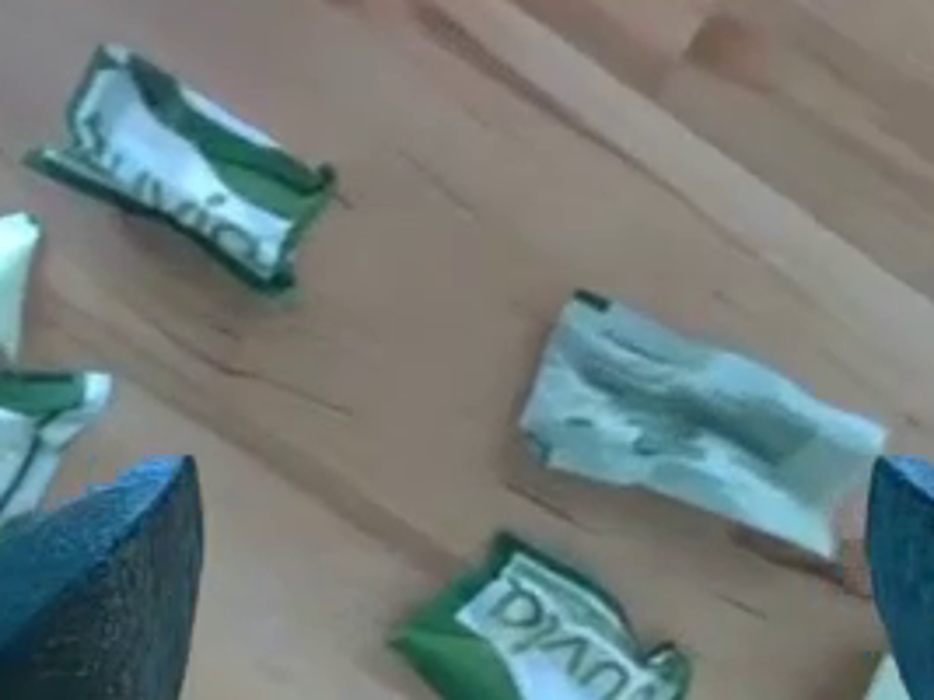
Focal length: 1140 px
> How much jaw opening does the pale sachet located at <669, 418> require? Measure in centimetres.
2.7 cm
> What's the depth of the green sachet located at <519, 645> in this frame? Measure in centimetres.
20.5 cm
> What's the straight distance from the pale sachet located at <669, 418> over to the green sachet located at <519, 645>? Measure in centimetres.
4.9 cm
